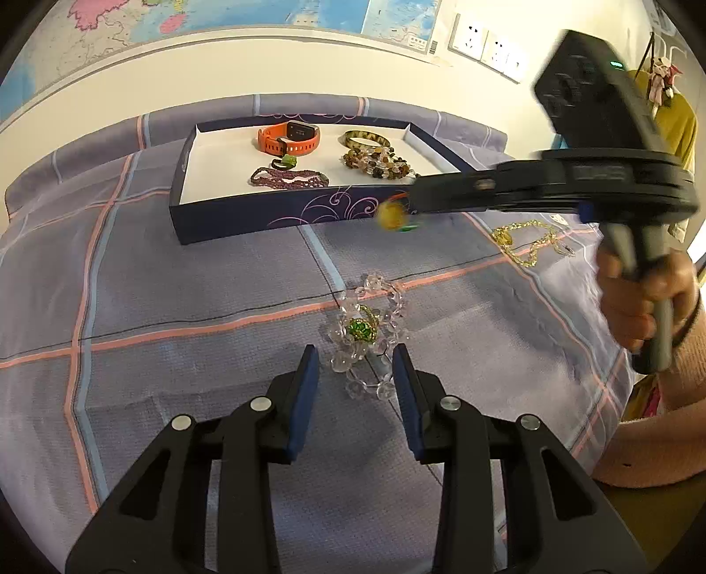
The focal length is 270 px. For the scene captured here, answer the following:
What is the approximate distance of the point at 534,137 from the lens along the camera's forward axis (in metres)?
0.60

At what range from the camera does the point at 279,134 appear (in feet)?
0.92

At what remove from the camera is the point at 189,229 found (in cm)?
15.0

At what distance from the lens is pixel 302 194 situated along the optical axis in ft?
0.56

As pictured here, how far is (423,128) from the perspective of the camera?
0.44 meters

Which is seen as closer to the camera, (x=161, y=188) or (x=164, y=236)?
(x=164, y=236)

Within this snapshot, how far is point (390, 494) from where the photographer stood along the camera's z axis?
9.0 centimetres

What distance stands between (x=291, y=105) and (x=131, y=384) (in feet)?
1.25

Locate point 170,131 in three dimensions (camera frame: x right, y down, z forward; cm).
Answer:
(-24.9, -20.5, 25.9)

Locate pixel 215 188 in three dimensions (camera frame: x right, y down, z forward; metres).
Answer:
(-0.119, -0.082, 0.198)

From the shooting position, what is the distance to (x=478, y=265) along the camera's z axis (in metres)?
0.20

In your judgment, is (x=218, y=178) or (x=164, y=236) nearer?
(x=164, y=236)

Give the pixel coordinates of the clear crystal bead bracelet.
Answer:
[370, 335]

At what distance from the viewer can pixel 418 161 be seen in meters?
0.31

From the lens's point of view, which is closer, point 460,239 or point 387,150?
point 460,239

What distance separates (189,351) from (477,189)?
0.16 meters

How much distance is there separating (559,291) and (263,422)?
262mm

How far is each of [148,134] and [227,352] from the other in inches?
13.43
